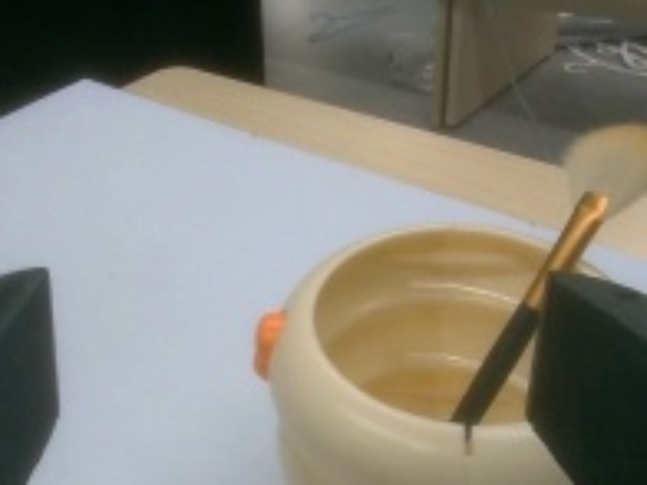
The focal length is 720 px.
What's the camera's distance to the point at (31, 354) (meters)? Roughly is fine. 0.08 meters
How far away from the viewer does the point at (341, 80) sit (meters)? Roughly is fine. 2.23 meters
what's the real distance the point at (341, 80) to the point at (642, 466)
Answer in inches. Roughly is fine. 87 inches
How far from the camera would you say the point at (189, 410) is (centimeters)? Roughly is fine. 30 centimeters
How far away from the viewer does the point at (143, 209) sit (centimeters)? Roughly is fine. 43 centimeters
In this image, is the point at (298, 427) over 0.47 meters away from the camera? No
